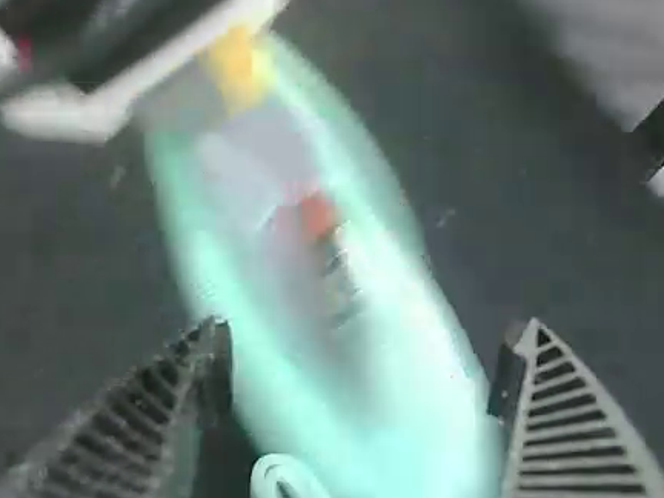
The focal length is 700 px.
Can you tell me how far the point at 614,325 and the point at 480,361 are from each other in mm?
107

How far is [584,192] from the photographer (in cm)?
47.8

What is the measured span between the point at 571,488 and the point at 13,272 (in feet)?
0.832

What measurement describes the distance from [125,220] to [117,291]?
0.121 feet

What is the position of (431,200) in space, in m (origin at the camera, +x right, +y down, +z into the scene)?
(0.058, -0.028, 0.414)

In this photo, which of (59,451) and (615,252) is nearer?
(59,451)

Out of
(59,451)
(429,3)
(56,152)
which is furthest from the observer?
(429,3)

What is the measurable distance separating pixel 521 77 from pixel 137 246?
1.071 ft

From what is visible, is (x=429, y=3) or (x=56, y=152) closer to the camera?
(x=56, y=152)

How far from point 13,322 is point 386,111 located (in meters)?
0.255

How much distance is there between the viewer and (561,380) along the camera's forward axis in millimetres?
112

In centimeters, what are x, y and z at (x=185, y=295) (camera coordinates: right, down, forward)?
(-6.7, 2.1, 31.4)

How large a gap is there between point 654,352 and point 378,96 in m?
0.226

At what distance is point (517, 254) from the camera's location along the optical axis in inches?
16.60

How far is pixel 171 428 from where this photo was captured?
0.101 meters

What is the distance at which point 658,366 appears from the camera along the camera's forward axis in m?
0.425

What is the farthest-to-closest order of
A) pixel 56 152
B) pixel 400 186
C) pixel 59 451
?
pixel 400 186
pixel 56 152
pixel 59 451

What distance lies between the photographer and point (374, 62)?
454 millimetres

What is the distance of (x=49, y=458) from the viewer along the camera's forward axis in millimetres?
92

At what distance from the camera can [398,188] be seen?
0.408 m

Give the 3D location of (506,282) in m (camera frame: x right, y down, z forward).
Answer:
(0.099, 0.019, 0.406)

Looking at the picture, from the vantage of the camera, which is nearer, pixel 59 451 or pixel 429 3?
pixel 59 451

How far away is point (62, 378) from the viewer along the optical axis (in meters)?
0.274
